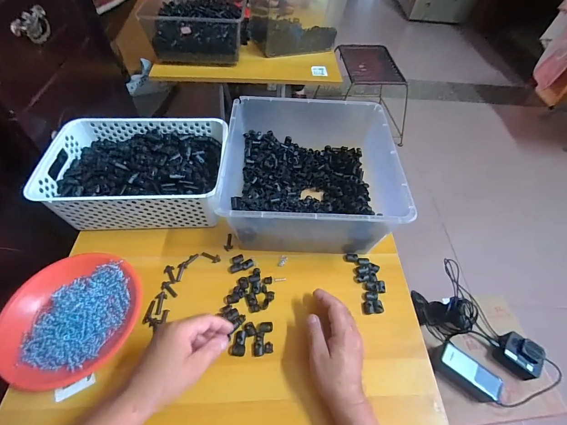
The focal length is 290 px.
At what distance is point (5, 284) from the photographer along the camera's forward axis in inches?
18.64

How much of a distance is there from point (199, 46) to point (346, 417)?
0.962 m

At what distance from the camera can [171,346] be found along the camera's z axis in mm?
337

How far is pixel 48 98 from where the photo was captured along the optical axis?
54.0 centimetres

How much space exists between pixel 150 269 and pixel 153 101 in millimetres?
1410

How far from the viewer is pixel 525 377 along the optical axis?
0.646m

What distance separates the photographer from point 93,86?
26.30 inches

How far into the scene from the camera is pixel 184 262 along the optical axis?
51.4cm

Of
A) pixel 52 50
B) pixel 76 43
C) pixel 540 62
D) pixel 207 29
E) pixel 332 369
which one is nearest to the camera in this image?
pixel 332 369

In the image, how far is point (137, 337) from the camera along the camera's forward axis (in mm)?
424

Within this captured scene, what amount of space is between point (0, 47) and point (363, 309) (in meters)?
0.699

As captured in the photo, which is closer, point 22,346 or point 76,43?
point 22,346

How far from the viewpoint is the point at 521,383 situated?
66.9 cm

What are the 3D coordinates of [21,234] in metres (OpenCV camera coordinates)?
(-0.443, 0.037, 0.489)

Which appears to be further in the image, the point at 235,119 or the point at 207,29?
the point at 207,29

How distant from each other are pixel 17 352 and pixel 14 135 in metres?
0.336

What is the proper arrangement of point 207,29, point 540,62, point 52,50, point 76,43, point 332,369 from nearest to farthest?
point 332,369 → point 52,50 → point 76,43 → point 207,29 → point 540,62

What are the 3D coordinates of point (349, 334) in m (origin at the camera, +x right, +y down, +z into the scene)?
(0.089, 0.163, 0.388)

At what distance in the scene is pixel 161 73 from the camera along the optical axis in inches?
35.39

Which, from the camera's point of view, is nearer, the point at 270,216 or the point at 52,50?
the point at 270,216

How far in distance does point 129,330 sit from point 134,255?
0.134 metres

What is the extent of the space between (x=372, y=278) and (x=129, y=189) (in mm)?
450

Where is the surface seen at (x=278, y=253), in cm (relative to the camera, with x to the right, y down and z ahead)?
(-0.9, 7.5, 53.3)
